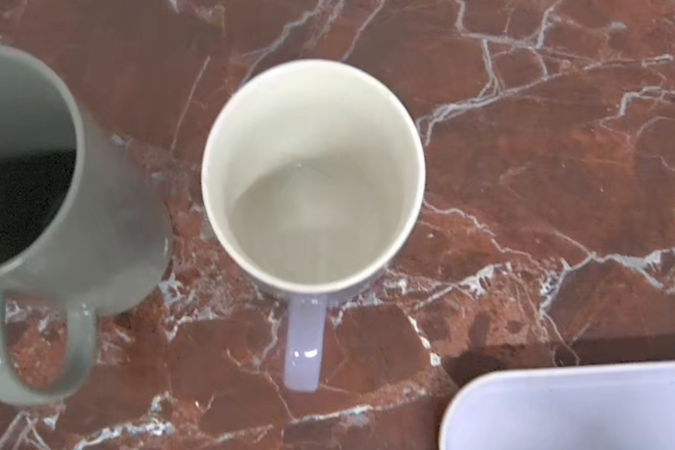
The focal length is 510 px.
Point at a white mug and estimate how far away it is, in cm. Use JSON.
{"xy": [315, 151], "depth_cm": 26.7}
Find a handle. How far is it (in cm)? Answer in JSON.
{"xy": [305, 305], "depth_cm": 19.7}
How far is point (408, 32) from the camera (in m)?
0.30
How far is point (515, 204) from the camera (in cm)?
28.0
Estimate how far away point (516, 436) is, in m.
0.26
